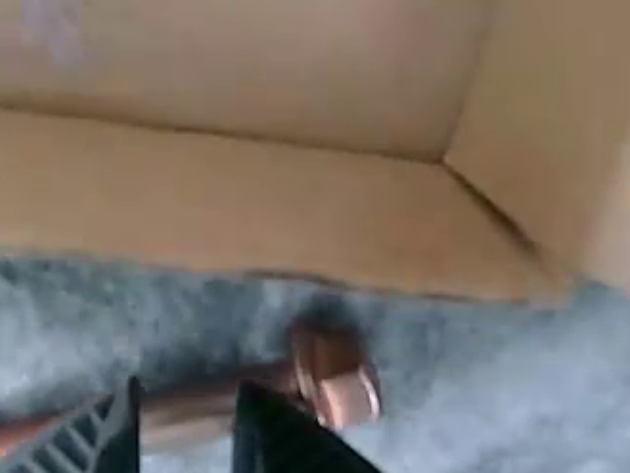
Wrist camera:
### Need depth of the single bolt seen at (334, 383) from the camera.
Roughly 13.4 cm from the viewpoint.

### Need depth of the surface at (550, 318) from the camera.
Roughly 13.5 cm from the viewpoint.

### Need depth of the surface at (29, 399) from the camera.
Roughly 14.0 cm from the viewpoint.

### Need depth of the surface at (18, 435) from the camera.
Roughly 13.8 cm from the viewpoint.

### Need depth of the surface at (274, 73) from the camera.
Roughly 11.9 cm from the viewpoint.

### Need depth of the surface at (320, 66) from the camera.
Roughly 11.9 cm from the viewpoint.

